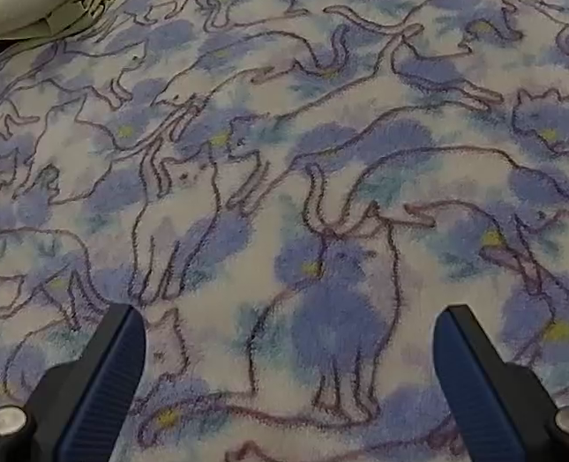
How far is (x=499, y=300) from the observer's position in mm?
236

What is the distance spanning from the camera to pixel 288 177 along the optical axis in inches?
12.08

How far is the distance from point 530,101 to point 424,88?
68 millimetres

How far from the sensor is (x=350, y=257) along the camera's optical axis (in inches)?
10.55

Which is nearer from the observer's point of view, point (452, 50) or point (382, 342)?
point (382, 342)

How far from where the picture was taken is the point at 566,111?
28.5cm

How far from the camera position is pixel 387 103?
32.3 cm

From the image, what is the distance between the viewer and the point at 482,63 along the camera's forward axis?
1.062 ft

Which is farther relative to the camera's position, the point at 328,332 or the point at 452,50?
the point at 452,50

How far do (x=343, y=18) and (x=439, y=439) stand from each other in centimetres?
30.0

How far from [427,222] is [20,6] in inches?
16.70

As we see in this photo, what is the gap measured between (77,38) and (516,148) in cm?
40.0

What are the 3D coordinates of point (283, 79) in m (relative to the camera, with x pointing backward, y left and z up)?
(-0.357, 0.001, 0.102)

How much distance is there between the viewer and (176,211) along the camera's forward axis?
0.314 metres

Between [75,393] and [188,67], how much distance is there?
336mm

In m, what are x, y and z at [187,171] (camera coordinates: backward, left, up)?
(-0.330, 0.060, 0.036)

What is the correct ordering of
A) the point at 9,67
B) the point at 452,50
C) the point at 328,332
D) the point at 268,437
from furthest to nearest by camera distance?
the point at 9,67, the point at 452,50, the point at 328,332, the point at 268,437

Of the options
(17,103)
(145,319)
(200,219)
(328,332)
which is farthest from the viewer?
(17,103)

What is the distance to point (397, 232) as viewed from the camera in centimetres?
27.1

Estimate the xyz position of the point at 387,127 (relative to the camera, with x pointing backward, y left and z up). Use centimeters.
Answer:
(-31.2, -6.1, 6.1)

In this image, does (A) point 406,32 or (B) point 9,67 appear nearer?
(A) point 406,32

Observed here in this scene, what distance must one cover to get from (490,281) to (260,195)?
13.4 cm

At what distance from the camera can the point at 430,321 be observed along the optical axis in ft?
0.788
